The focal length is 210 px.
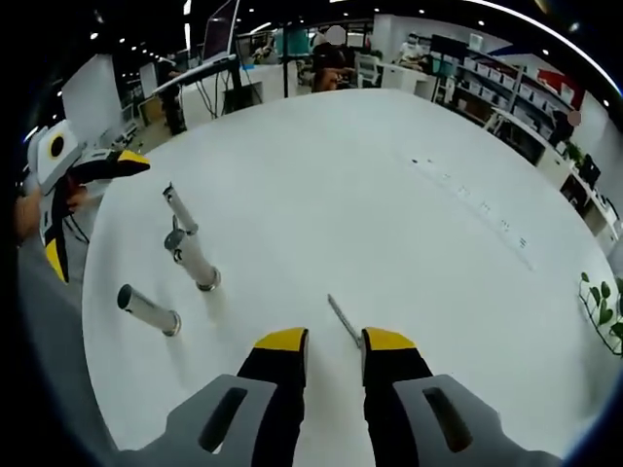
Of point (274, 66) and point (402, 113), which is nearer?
point (402, 113)

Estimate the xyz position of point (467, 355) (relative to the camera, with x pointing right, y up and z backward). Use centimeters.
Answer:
(12.5, -10.3, -12.5)

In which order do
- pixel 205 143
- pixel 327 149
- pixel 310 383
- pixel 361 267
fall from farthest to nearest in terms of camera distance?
1. pixel 205 143
2. pixel 327 149
3. pixel 361 267
4. pixel 310 383

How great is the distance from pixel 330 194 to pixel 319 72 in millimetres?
2203

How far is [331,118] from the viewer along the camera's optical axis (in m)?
0.408

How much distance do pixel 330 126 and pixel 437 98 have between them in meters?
3.939

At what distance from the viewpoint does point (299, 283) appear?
17.1 cm

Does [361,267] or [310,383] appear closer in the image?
[310,383]

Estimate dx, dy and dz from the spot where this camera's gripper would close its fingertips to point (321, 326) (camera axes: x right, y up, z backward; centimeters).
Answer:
(-0.6, -0.7, -2.4)

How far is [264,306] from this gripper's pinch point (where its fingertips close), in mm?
62

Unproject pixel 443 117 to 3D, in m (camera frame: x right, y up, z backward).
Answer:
(0.401, 0.406, -0.522)

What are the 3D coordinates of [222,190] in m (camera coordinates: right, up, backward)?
(-0.137, 0.064, -0.248)

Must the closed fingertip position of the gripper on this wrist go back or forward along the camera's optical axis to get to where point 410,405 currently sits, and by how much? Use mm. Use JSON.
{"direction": "back", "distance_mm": 84}

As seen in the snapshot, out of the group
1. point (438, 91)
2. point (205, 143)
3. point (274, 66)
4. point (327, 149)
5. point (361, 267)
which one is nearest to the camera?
point (361, 267)

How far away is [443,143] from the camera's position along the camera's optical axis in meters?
0.368

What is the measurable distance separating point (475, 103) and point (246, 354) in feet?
17.278

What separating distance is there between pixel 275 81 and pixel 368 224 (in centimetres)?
202.7

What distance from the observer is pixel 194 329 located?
13.9 centimetres

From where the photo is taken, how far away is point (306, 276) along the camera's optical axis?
175 millimetres

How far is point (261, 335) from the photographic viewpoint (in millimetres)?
142

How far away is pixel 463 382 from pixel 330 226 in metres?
0.201

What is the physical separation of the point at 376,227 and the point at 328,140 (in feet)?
0.669

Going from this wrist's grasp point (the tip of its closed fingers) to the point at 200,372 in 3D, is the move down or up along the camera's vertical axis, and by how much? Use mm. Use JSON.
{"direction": "down", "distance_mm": 46}

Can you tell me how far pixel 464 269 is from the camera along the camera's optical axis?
179 mm

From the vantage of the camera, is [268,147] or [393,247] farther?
[268,147]

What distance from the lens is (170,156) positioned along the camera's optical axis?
33.1cm

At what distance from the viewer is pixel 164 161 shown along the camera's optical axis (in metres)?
0.317
